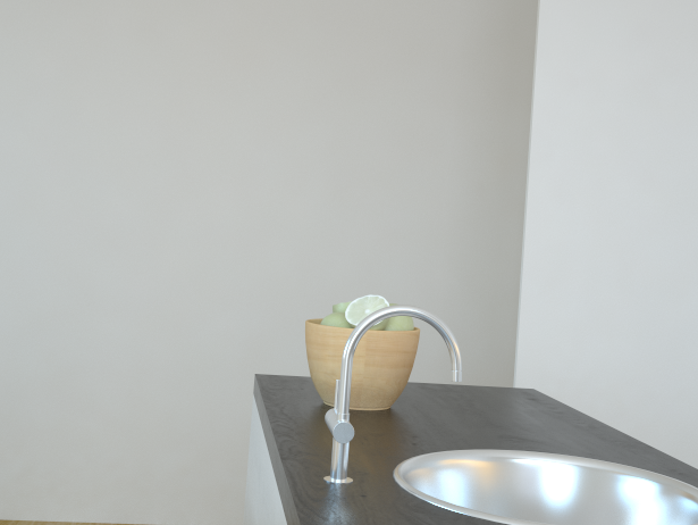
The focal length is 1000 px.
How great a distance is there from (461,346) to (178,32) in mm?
1833

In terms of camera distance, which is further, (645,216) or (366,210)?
(366,210)

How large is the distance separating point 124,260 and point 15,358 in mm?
591

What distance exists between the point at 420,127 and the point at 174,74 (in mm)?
1094

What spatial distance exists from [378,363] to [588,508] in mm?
438

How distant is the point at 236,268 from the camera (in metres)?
4.31

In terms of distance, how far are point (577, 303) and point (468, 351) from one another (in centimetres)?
139

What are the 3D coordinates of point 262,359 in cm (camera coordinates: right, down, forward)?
(-37, 41, 434)

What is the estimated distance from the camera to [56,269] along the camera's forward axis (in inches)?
166

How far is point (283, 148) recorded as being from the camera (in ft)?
14.2

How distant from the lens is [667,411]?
316 cm

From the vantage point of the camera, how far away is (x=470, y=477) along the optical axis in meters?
1.44

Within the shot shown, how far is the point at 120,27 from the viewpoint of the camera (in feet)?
13.8

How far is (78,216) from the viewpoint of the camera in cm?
422

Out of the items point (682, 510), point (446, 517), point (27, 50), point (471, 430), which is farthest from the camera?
point (27, 50)

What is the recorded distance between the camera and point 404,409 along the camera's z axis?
179cm

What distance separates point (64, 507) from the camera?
425 centimetres

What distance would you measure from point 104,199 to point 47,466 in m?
1.12

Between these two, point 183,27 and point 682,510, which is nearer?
point 682,510

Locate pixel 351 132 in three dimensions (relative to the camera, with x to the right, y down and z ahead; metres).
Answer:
(0.01, -0.57, 4.36)

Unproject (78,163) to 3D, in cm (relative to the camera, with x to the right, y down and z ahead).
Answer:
(-113, -42, 421)

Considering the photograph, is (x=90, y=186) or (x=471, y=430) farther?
(x=90, y=186)

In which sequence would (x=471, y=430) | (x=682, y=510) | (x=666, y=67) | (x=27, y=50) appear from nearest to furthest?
(x=682, y=510) → (x=471, y=430) → (x=666, y=67) → (x=27, y=50)
